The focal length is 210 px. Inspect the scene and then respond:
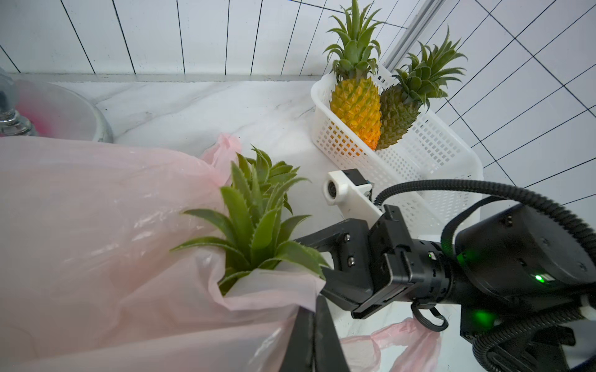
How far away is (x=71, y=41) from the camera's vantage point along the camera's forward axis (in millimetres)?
303

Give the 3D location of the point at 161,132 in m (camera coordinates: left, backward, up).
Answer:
(0.217, -0.312, 0.075)

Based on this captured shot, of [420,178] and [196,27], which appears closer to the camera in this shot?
[196,27]

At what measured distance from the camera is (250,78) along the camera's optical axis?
44.7cm

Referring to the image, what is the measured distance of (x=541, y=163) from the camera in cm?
46.1

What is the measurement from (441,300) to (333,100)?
0.311 metres

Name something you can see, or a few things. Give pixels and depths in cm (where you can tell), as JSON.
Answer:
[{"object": "pineapple", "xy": [255, 225]}, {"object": "plastic bag", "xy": [96, 225]}, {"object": "basket", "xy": [435, 154], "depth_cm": 49.8}]

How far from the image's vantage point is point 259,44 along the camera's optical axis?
43.9 cm

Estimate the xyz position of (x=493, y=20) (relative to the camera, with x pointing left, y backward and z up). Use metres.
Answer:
(-0.424, -0.471, 0.353)

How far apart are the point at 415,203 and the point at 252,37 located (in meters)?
0.427

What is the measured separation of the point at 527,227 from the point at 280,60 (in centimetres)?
50.9

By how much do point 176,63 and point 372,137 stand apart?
38.4 centimetres

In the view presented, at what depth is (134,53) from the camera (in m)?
0.348

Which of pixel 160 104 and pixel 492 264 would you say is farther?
pixel 160 104

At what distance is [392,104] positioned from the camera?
0.401 m

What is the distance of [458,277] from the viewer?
17.0cm

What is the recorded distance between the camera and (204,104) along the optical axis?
1.201ft

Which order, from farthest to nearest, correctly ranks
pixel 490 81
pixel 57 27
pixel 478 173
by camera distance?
pixel 490 81 > pixel 478 173 > pixel 57 27
